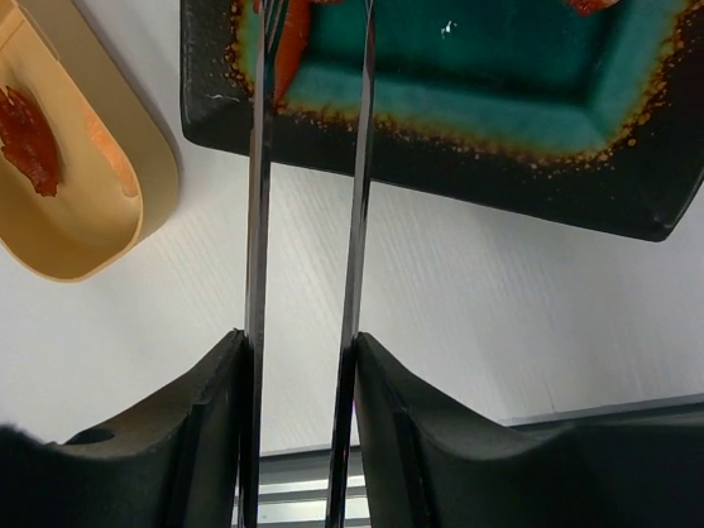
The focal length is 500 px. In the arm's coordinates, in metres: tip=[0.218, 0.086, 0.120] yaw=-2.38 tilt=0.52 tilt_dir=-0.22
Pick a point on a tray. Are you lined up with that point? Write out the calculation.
Tray: pixel (9, 25)
Spot straight below the gripper: (369, 225)
Gap right in the image ≈ -0.184 m
Gap up in the image ≈ 0.093 m
Image right, in the arm's axes = (cos(yaw), sin(yaw)) = (cos(-2.38), sin(-2.38)) = (-0.724, -0.690)
Image up, in the arm's axes = (-sin(yaw), cos(yaw)) = (0.690, -0.724)
Move = gap right · image right + gap up · image up = -0.184 · (-0.724, -0.690) + 0.093 · (0.690, -0.724) = (0.197, 0.060) m
New position = tip + move = (0.218, 0.086) + (0.197, 0.060) = (0.415, 0.146) m
Distance to move = √(0.197² + 0.060²) = 0.206 m
Lined up (within 0.02 m)? 0.206 ≥ 0.02, so no
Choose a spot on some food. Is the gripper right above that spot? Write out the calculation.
Food: pixel (28, 140)
Spot straight below the gripper: (369, 225)
Gap right in the image ≈ -0.179 m
Gap up in the image ≈ 0.038 m
Image right, in the arm's axes = (cos(yaw), sin(yaw)) = (cos(-2.38), sin(-2.38)) = (-0.724, -0.690)
Image up, in the arm's axes = (-sin(yaw), cos(yaw)) = (0.690, -0.724)
Move = gap right · image right + gap up · image up = -0.179 · (-0.724, -0.690) + 0.038 · (0.690, -0.724) = (0.156, 0.096) m
New position = tip + move = (0.218, 0.086) + (0.156, 0.096) = (0.374, 0.182) m
Distance to move = √(0.156² + 0.096²) = 0.183 m
Lined up (within 0.02 m)? 0.183 ≥ 0.02, so no
